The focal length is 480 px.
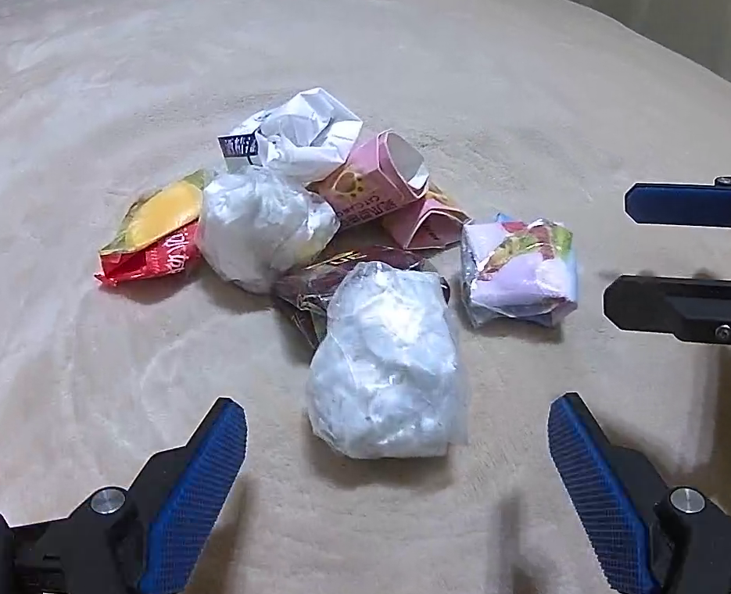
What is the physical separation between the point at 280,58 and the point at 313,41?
60 millimetres

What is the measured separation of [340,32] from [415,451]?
1.451 feet

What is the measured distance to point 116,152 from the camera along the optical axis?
258 millimetres

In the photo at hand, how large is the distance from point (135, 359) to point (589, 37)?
2.413 feet

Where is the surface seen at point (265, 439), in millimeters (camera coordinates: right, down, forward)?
(-33, 46, 151)

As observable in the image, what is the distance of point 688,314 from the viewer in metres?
0.115

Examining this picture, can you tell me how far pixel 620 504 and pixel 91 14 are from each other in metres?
0.786

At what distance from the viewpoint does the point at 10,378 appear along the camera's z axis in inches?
5.83

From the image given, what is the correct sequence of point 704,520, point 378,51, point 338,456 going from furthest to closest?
1. point 378,51
2. point 338,456
3. point 704,520

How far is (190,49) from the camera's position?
38.2 centimetres

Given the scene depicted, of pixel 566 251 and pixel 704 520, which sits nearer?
pixel 704 520

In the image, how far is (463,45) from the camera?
45.2cm

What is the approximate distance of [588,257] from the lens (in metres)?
0.226

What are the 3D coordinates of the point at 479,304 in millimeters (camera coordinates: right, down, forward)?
(43, 3, 180)

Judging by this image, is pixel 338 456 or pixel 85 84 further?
pixel 85 84

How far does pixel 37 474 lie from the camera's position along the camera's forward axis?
0.126 meters

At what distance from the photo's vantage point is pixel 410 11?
0.546 meters

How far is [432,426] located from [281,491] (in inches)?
2.01

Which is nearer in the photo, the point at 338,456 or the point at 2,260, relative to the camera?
the point at 338,456

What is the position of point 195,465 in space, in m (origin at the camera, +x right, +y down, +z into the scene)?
(-0.035, 0.034, 0.090)

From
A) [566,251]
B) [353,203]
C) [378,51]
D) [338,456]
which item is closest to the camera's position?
[338,456]

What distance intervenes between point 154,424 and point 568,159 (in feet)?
0.957

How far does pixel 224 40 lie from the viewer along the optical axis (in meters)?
0.402
